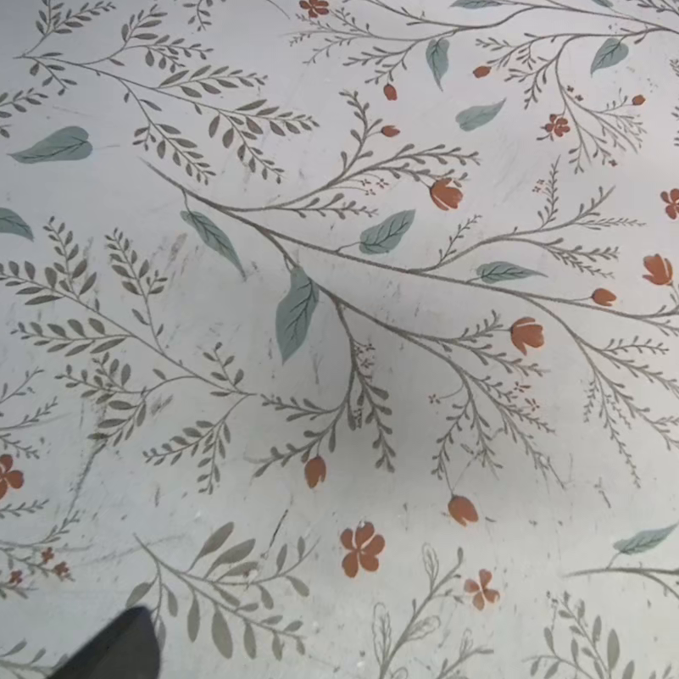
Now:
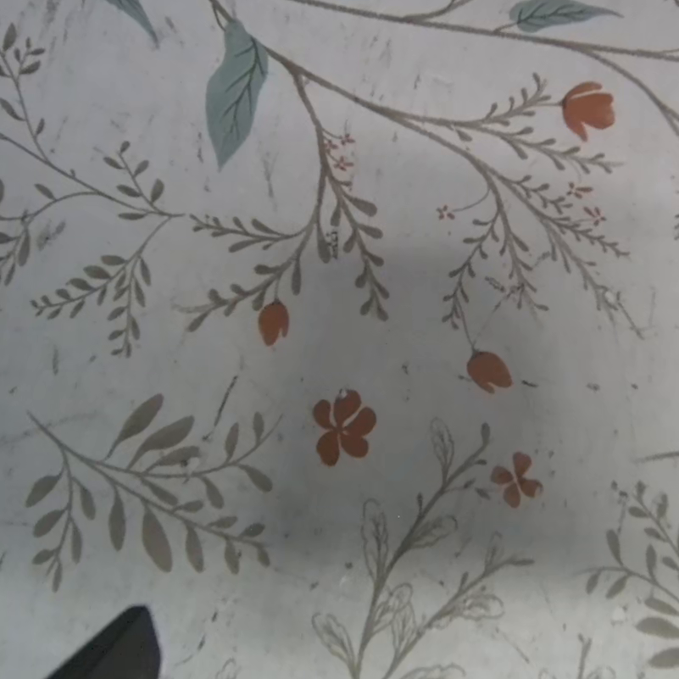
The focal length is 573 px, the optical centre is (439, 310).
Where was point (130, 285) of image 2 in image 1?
[216, 442]
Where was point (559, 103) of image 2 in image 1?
[508, 330]
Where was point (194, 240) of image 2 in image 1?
[262, 412]
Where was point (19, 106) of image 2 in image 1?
[146, 315]
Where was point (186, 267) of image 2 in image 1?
[256, 430]
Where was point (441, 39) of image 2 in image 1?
[433, 285]
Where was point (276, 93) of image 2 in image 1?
[324, 315]
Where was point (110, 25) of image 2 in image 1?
[214, 265]
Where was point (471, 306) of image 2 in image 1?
[451, 463]
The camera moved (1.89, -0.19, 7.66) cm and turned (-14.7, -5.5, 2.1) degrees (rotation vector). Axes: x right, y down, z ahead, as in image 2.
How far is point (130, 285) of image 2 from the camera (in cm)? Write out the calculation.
Same point in image 1: (216, 442)
Lens distortion: small, but non-square pixels can throw off triangulation
Estimated depth ≈ 14.9 cm
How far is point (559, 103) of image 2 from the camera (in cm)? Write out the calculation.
Same point in image 1: (508, 330)
Lens distortion: small, but non-square pixels can throw off triangulation
Estimated depth ≈ 16.1 cm
